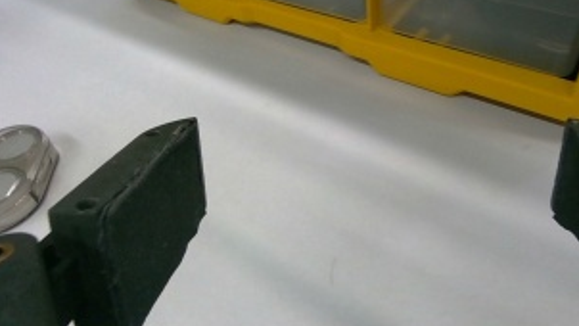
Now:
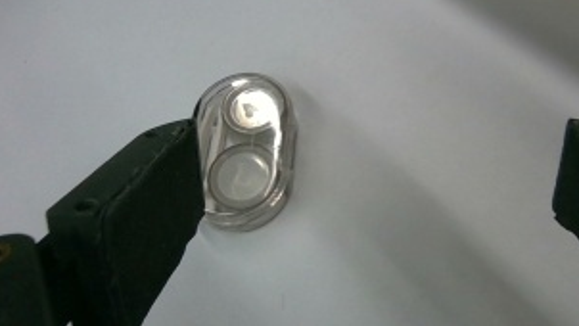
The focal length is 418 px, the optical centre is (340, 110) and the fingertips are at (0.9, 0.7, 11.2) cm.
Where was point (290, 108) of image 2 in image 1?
[50, 144]
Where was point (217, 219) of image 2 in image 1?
out of view
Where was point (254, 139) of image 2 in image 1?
[10, 164]
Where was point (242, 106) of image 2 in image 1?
[5, 145]
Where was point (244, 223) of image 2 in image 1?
out of view
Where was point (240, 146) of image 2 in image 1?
out of view
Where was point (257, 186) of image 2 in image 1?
[5, 193]
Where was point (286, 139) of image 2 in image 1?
[39, 161]
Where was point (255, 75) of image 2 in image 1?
[23, 126]
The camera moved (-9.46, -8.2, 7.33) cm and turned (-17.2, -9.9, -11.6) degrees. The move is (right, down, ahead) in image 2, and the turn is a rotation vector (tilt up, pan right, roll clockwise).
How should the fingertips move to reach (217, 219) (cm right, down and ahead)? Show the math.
In image 1: out of view, so can't triangulate
Depth by eye ≈ 14.9 cm
Right of the camera = (x - centre x) × depth / focal length = (217 - 340) × 14.9 / 418 = -4.4 cm
Down from the camera = (y - centre y) × depth / focal length = (219 - 110) × 14.9 / 418 = 3.9 cm
Offset = (right, down, depth) - fingertips = (-4.4, 3.9, 14.9) - (0.9, 0.7, 11.2) = (-5.3, 3.2, 3.7) cm
Between the fingers? no
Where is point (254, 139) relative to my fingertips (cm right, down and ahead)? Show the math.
In image 1: (10, 164)
Lens distortion: small
Corrected for the turn = (10, 164) rotated by (17.2, 9.9, 11.6) degrees = (115, -17)
Disparity in y = -17 - 139 = -156 px
Pixels from centre = -17 - 110 = -127 px
Depth = (focal length × move down - pixels from centre × move ahead) / disparity = (418 × (-8.2) - (-127) × 7.33) / (-156) = (-3427.6 - (-930.91)) / (-156) = -2496.69 / (-156) = 16.0 cm
Right of the camera = (x - centre x) × depth / focal length = (254 - 340) × 16.0 / 418 = -3.3 cm
Down from the camera = (y - centre y) × depth / focal length = (139 - 110) × 16.0 / 418 = 1.1 cm
Offset = (right, down, depth) - fingertips = (-3.3, 1.1, 16.0) - (0.9, 0.7, 11.2) = (-4.2, 0.4, 4.8) cm
Between the fingers? no
